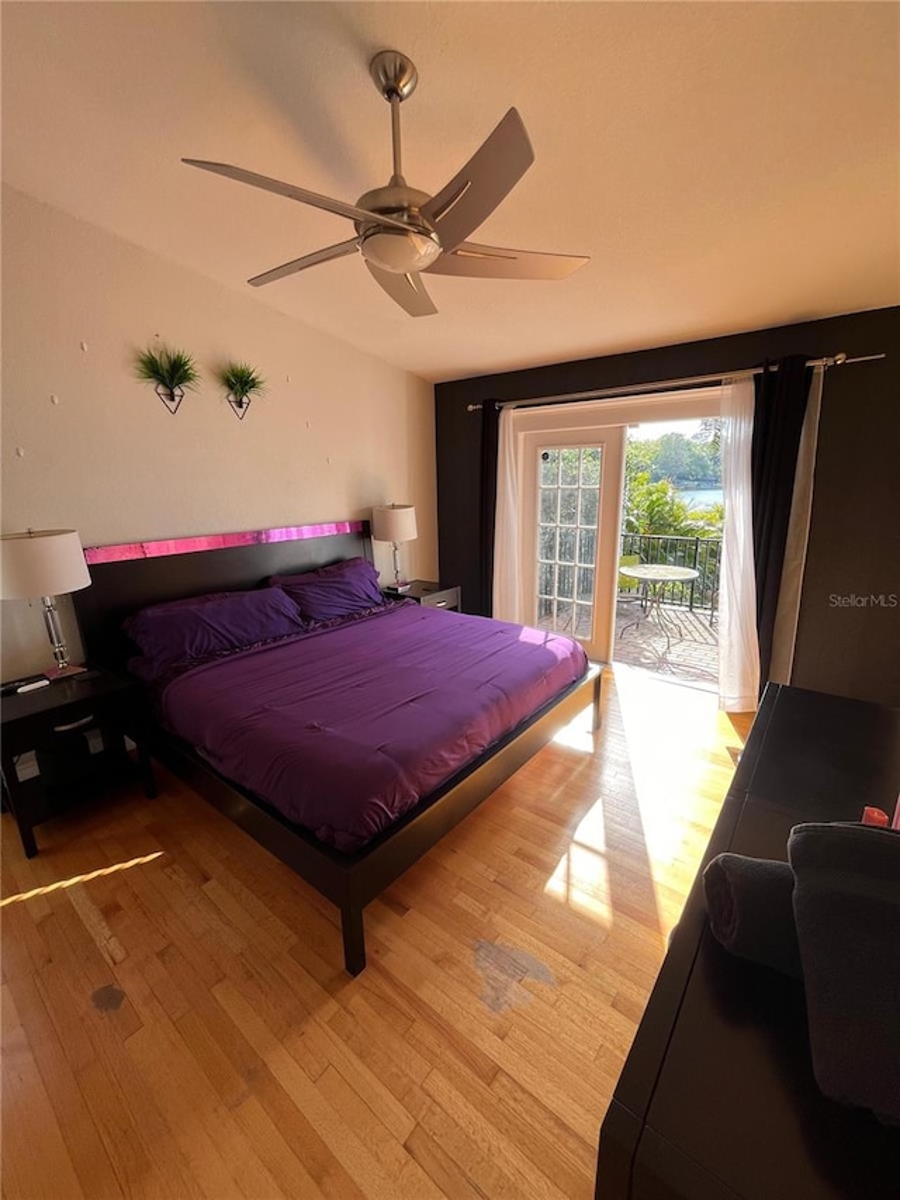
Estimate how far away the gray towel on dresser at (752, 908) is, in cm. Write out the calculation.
Edge pixels: (715, 858), (798, 978)
Physical size ≈ 22.2 cm
Size in pixels = √((798 - 715)² + (978 - 858)²) = 146 px
Focal length ≈ 490 px
Distance = focal length · physical size / size in pixels = 490 · 22.2 / 146 = 74.5 cm
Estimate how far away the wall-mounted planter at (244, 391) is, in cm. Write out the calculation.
Edge pixels: (257, 372), (232, 410)
Physical size ≈ 27.9 cm
Size in pixels = √((257 - 232)² + (410 - 372)²) = 45 px
Distance = focal length · physical size / size in pixels = 490 · 27.9 / 45 = 303.8 cm
